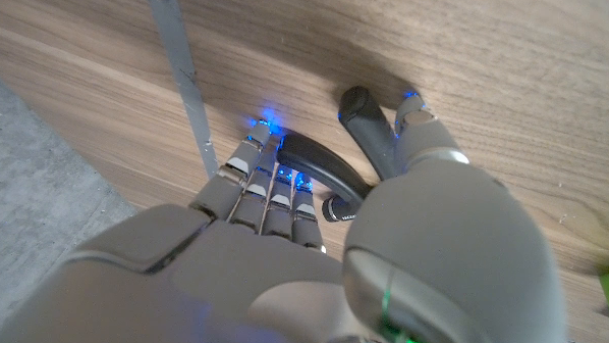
Looking through the camera, the grip strengthener at (320,166) is about 16.7 centimeters away.
The camera is separated from the spot at pixel (569,5) by 9.0 centimeters.
The camera's distance to the grey tape strip at (180,78) comes out to 16.9 centimeters.
